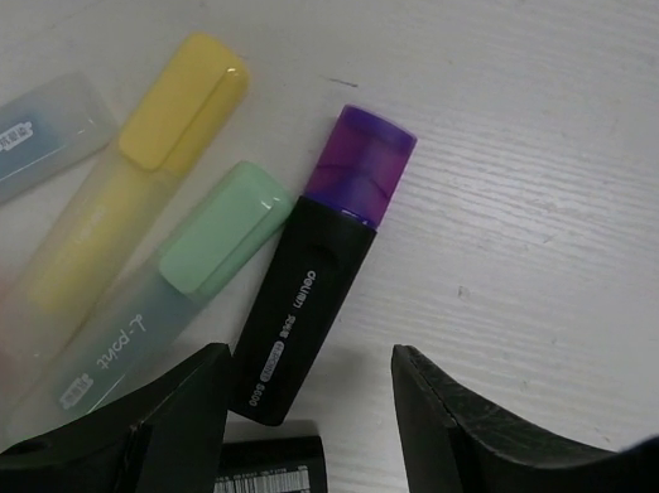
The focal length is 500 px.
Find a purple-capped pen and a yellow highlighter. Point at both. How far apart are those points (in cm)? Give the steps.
Purple-capped pen: at (332, 225), depth ≈ 15.4 cm
Yellow highlighter: at (201, 86), depth ≈ 14.7 cm
Gap in the image plane ≈ 5.7 cm
Depth gap = 15.4 − 14.7 = 0.7 cm
Total distance = √(gap in the image plane² + depth gap²) = √(5.7² + 0.7²) = 5.7 cm
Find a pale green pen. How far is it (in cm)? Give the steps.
Pixel: (248, 206)
Edge pixels: (116, 293), (170, 343)
Span in pixels = √((170 − 116)² + (343 − 293)²) = 74 px
Real span ≈ 2.4 cm
Distance = focal length × real span ÷ span in pixels = 500 × 2.4 ÷ 74 = 16.2 cm
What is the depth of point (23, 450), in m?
0.07
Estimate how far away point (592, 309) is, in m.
0.18
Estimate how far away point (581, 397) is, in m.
0.18
